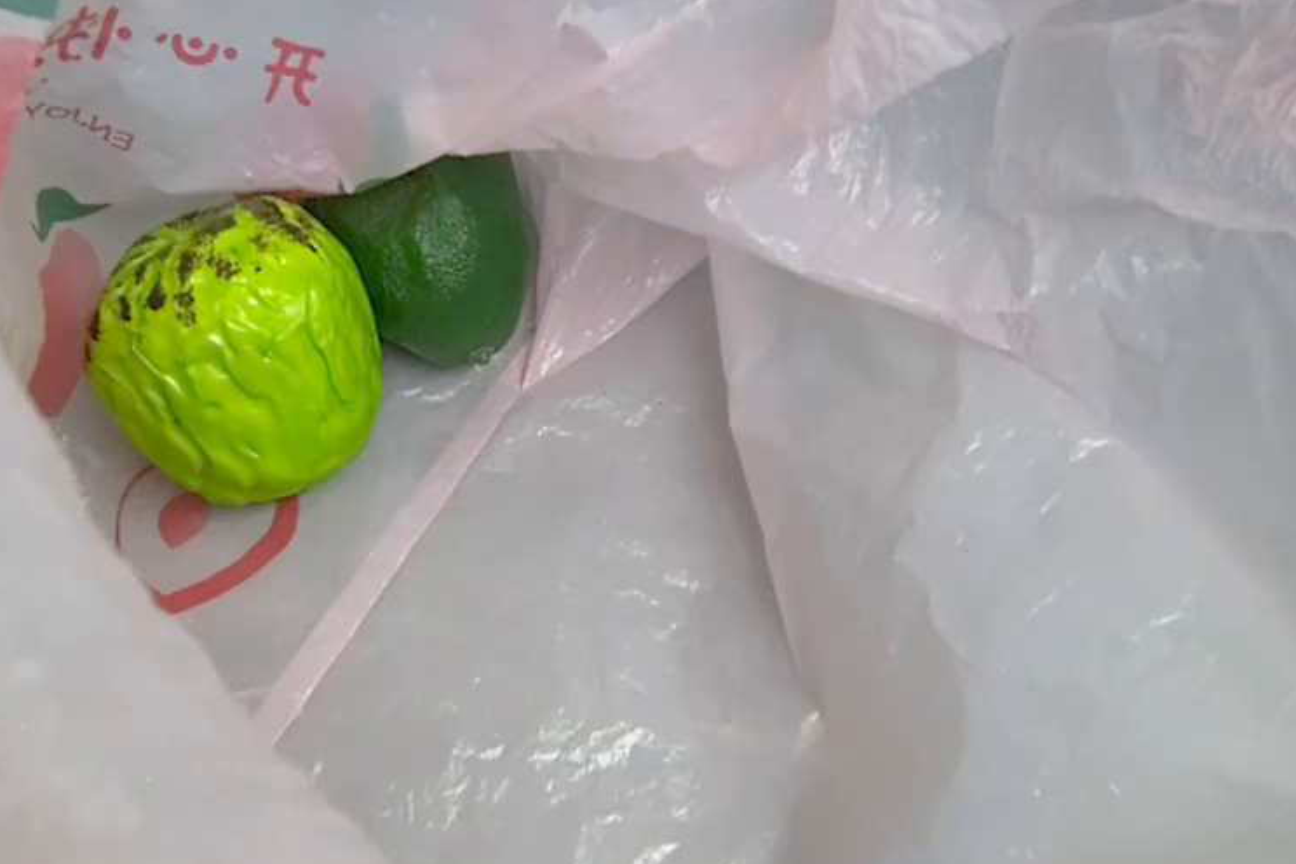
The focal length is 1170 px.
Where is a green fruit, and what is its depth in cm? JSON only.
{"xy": [234, 340], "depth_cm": 27.5}
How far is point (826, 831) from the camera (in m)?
0.29
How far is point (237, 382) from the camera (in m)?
0.28
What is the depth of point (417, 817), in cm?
28.9
